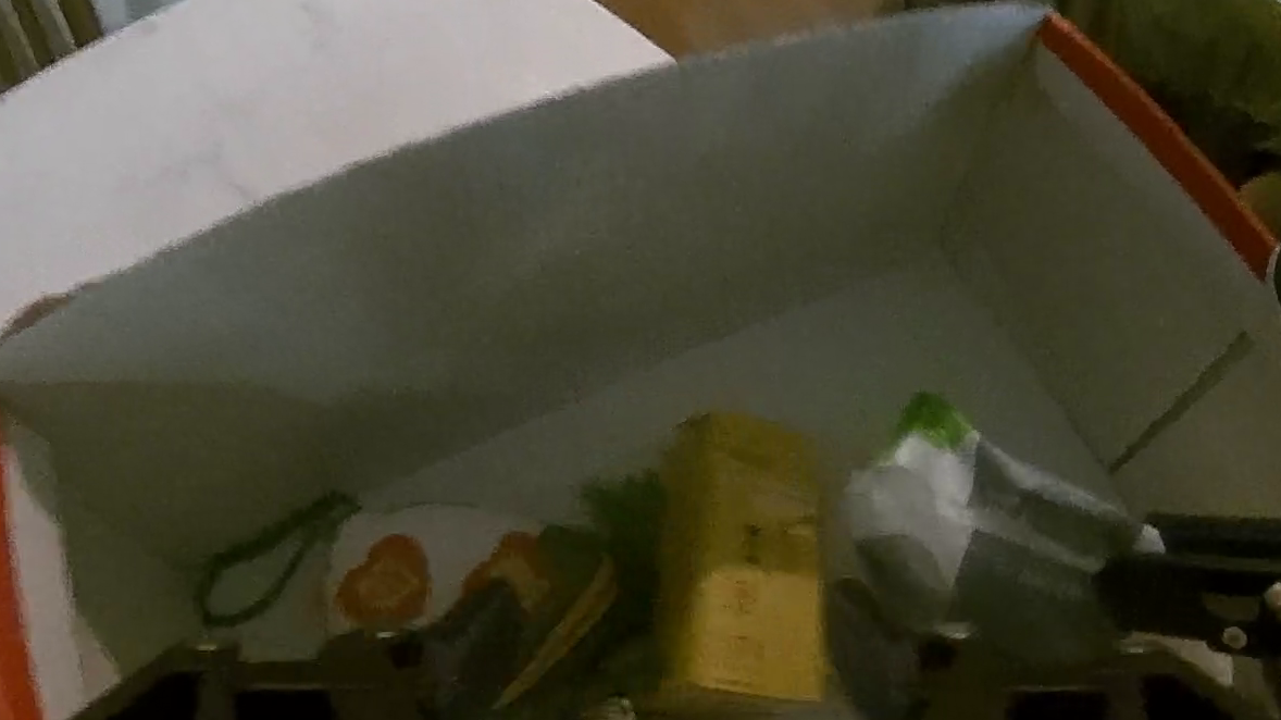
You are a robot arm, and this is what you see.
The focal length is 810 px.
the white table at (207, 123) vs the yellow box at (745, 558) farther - The white table
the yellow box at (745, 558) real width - 4 cm
